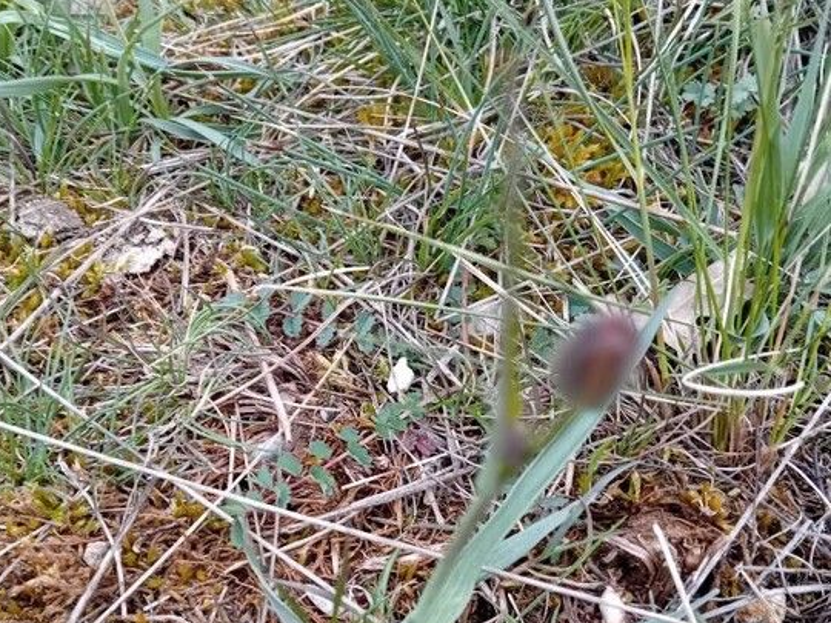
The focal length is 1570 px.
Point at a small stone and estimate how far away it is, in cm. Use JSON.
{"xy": [46, 219], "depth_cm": 54.6}
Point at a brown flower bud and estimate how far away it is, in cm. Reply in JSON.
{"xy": [596, 359], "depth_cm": 32.1}
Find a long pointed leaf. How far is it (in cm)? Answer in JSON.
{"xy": [483, 545], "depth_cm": 42.0}
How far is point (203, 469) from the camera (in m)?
0.491
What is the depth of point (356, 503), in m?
0.485
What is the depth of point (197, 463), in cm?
49.2
